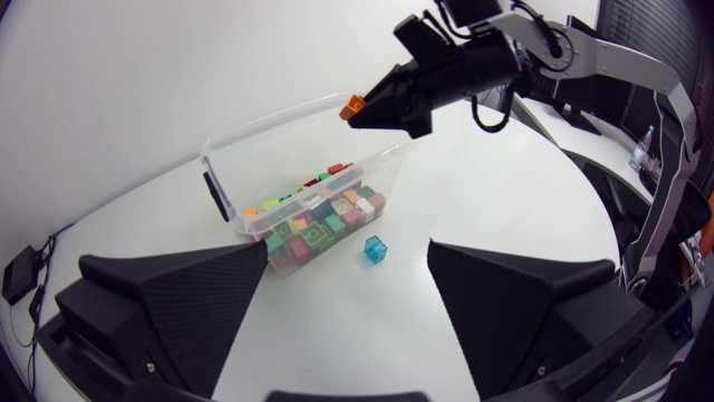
- Can you tell how far point [136, 135] is from the camera?
- 44.6 cm
- Is the camera closer to point [356, 66] than to point [283, 302]? True or false?
- false
- Quick check: how far is point [402, 374] from point [283, 302]?
- 20.1 cm
